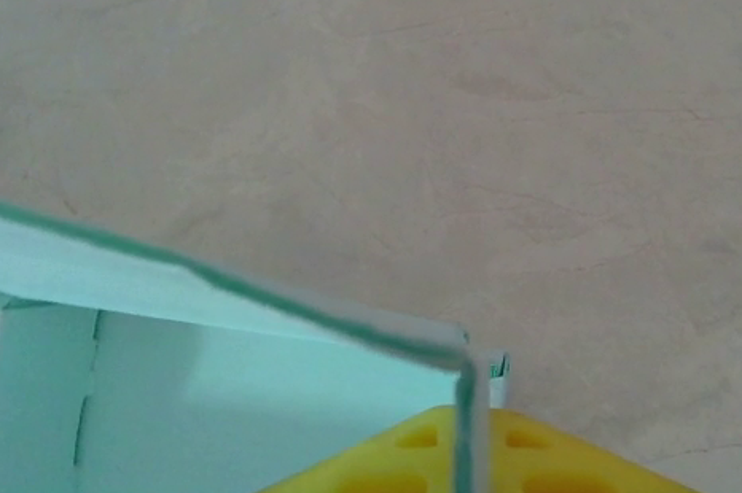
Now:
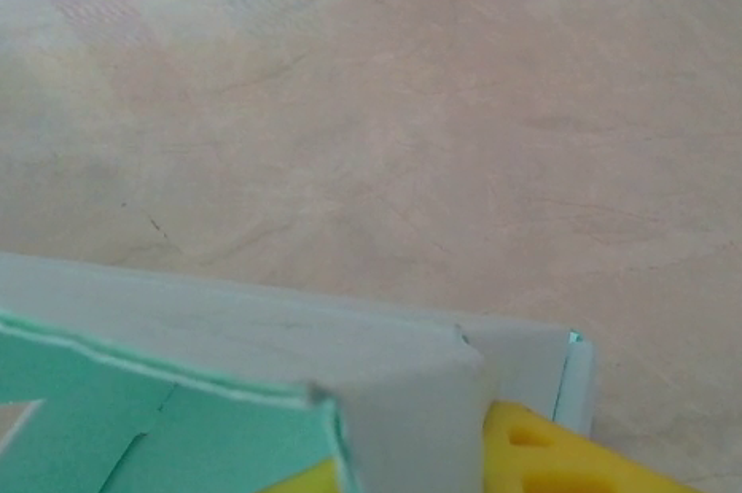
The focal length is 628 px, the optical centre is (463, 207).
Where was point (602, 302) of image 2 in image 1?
[535, 306]
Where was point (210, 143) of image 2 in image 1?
[108, 93]
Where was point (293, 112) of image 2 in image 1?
[198, 51]
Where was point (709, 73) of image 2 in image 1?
[643, 26]
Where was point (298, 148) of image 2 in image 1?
[213, 106]
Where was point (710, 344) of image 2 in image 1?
[625, 348]
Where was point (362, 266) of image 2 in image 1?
[305, 262]
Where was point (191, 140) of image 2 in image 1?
[83, 87]
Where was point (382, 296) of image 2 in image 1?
[330, 297]
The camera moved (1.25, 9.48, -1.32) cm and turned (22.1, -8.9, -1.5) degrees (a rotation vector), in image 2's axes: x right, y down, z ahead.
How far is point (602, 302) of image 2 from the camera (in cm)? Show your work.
Same point in image 1: (535, 306)
Lens distortion: small
Without the rotation = (535, 306) rotated by (-22.1, 8.9, 1.5) degrees = (651, 598)
Shift in y = 598 − 302 = 296 px
Pixels from centre = 598 − 207 = 391 px
Depth = (focal length × move down − pixels from centre × move ahead) ÷ shift = (628 × 9.48 − 391 × (-1.32)) ÷ 296 = (5953.44 − (-516.12)) ÷ 296 = 6469.56 ÷ 296 = 21.9 cm
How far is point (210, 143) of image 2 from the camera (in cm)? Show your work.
Same point in image 1: (108, 93)
Lens distortion: small
Without the rotation = (108, 93) rotated by (-22.1, 8.9, 1.5) degrees = (227, 331)
Shift in y = 331 − 143 = 188 px
Pixels from centre = 331 − 207 = 124 px
Depth = (focal length × move down − pixels from centre × move ahead) ÷ shift = (628 × 9.48 − 124 × (-1.32)) ÷ 188 = (5953.44 − (-163.68)) ÷ 188 = 6117.12 ÷ 188 = 32.5 cm
